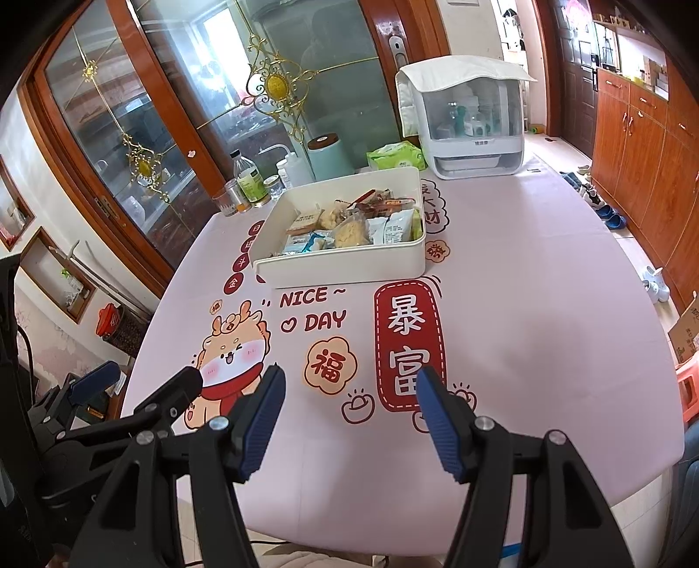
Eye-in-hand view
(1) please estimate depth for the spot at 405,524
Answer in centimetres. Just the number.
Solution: 22.4
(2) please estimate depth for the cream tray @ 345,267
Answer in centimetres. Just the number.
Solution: 42.8
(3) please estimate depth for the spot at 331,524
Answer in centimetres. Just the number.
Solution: 24.3
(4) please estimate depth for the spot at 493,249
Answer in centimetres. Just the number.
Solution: 42.1
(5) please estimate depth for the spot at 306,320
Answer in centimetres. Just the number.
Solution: 44.9
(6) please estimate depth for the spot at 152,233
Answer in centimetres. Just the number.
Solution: 105.5
